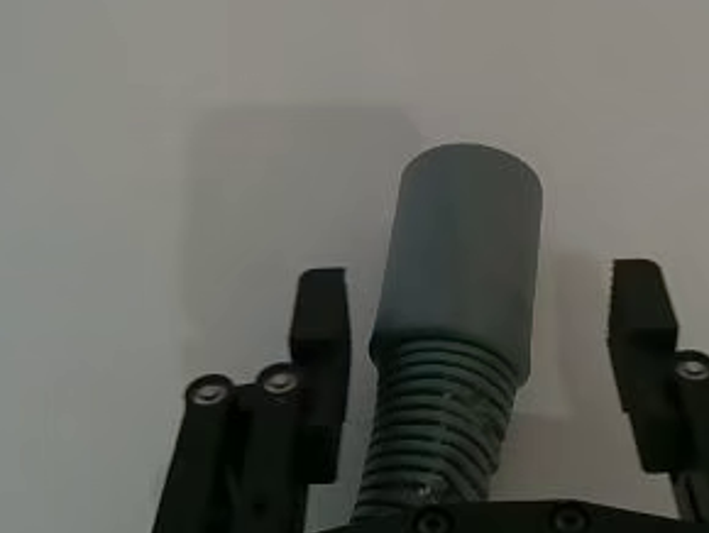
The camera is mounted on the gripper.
Estimate the camera's range to the spot at (218, 314). In cm, please. Number only.

20.3

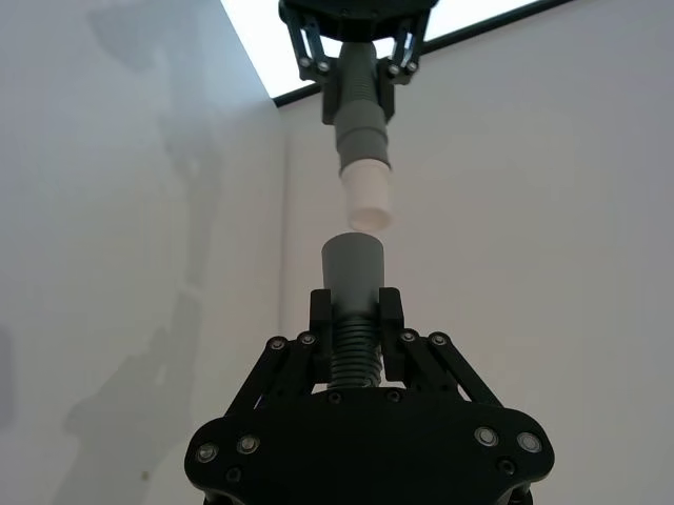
Estimate the camera's range to the spot at (402, 352). In cm, please. Number only.

14.9

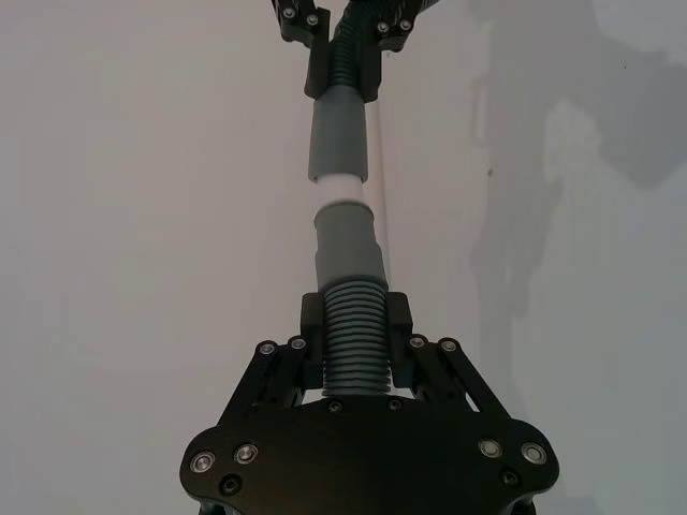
Estimate the camera's range to the spot at (102, 234). In cm, please. Number only.

40.6

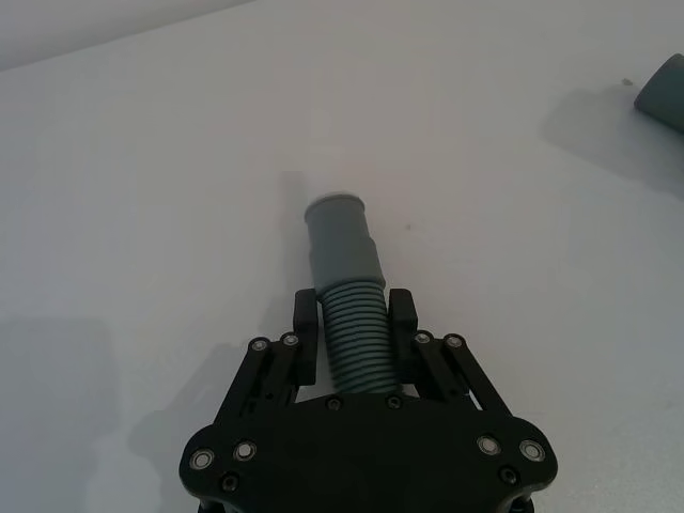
Estimate the camera's range to the spot at (473, 296). In cm, please. Number only.

18.0

